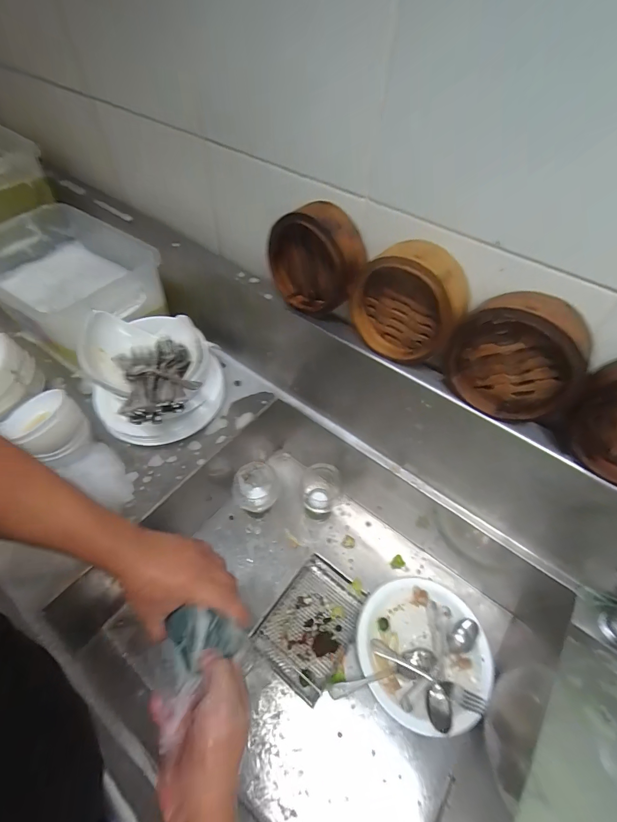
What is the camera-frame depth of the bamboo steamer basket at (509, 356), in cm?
42.9
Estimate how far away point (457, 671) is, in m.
0.63
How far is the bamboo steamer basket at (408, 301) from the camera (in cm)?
48.0
